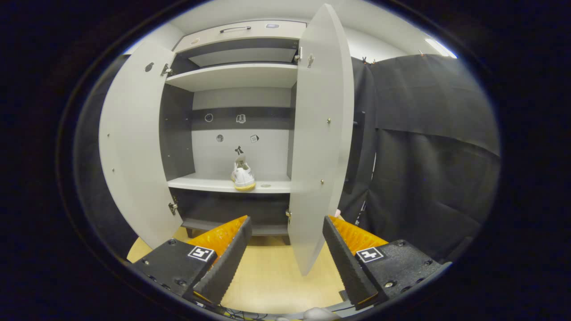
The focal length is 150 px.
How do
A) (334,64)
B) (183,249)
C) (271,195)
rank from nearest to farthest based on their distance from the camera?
(183,249), (334,64), (271,195)

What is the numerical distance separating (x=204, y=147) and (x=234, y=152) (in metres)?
0.165

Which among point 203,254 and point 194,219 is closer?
point 203,254

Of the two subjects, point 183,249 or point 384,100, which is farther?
point 384,100

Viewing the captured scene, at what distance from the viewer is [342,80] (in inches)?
5.50

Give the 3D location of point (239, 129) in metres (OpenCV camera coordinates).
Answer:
(-0.226, -0.184, 0.641)

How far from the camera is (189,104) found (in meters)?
0.528

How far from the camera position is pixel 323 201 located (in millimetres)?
209

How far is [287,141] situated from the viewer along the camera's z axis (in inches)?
26.95

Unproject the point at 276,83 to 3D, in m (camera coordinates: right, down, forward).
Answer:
(-0.043, -0.390, 0.518)

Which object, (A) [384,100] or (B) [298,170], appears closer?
(B) [298,170]

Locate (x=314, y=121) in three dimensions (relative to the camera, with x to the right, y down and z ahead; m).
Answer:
(0.052, -0.089, 0.251)

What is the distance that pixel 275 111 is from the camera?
0.635 meters

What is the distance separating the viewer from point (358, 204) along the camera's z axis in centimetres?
117.4

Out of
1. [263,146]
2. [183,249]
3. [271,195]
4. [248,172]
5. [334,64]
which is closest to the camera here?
[183,249]

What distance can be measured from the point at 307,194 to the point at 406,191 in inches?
34.73

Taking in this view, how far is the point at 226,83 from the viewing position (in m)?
0.479

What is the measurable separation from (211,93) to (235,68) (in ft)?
1.039

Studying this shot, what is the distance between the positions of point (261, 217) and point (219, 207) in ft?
0.717

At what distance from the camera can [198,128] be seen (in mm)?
607

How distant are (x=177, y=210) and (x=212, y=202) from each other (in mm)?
228

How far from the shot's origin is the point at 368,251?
6.6cm

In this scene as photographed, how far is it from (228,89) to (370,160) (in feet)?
3.789
